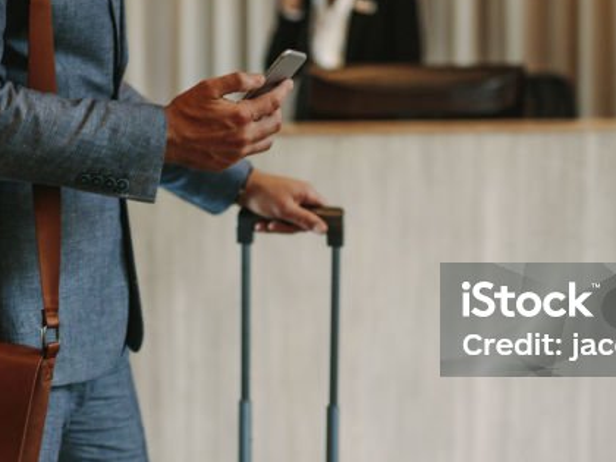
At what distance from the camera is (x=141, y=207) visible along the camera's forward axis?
2.84 meters

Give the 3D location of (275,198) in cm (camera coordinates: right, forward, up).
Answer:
(-4, 186, 4)

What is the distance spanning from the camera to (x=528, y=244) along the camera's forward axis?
2922mm

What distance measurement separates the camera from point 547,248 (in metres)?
2.93

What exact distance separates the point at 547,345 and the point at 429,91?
0.57 m

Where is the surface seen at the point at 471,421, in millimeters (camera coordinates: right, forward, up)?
(319, 2960, -371)

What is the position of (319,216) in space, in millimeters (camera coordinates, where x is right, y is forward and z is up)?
(14, 1853, 18)

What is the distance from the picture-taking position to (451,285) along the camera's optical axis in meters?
2.91

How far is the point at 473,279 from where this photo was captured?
9.56 ft

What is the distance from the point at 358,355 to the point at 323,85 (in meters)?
0.57

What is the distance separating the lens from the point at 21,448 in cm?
145

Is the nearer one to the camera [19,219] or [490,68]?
[19,219]

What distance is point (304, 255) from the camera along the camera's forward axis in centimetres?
287

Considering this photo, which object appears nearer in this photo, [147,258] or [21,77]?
[21,77]

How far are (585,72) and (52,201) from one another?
5062 mm

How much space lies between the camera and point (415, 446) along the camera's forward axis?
295 cm

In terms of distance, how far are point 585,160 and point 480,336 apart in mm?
402

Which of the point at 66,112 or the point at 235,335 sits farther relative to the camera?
the point at 235,335

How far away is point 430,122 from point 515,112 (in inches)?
8.1

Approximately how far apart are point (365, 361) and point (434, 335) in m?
0.14

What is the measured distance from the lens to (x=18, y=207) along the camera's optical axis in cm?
153
